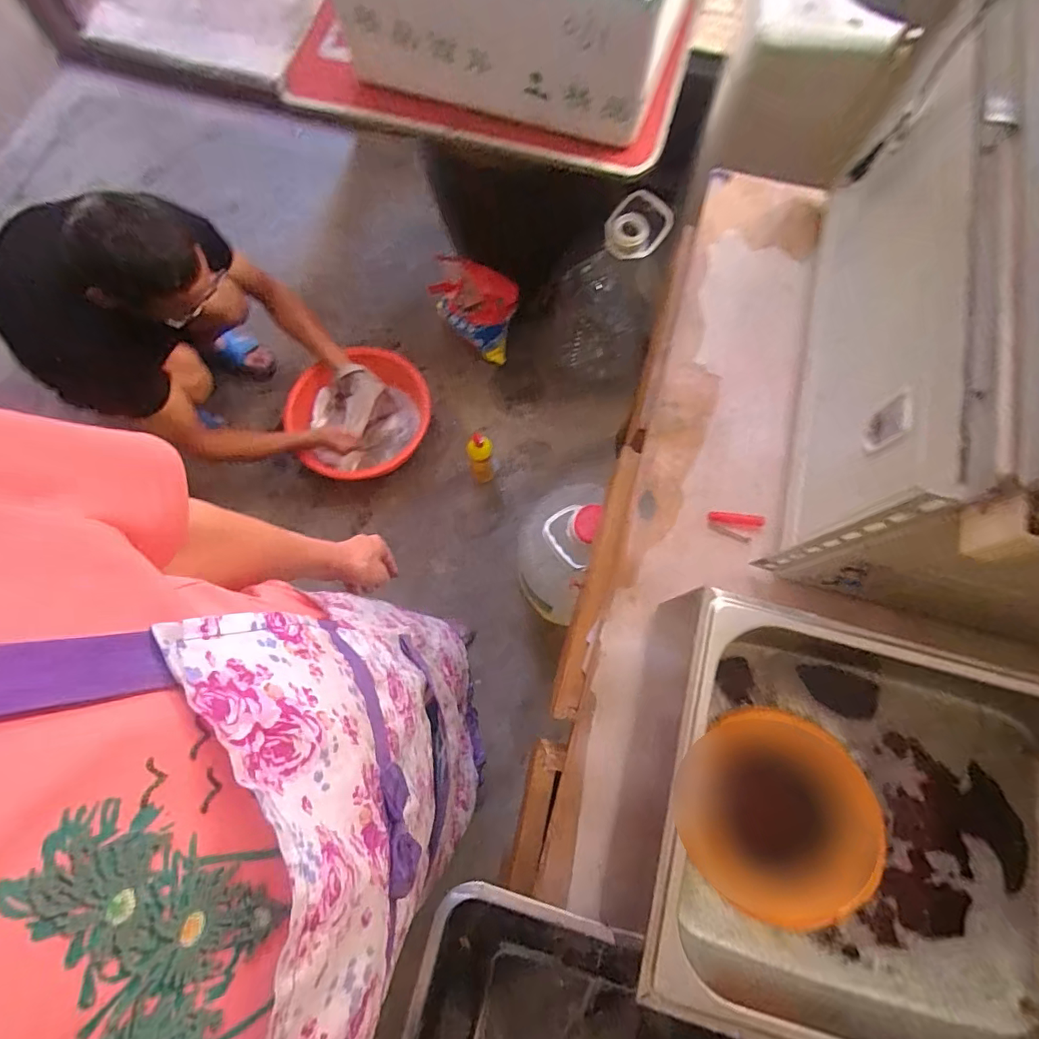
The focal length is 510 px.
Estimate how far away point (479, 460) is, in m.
1.273
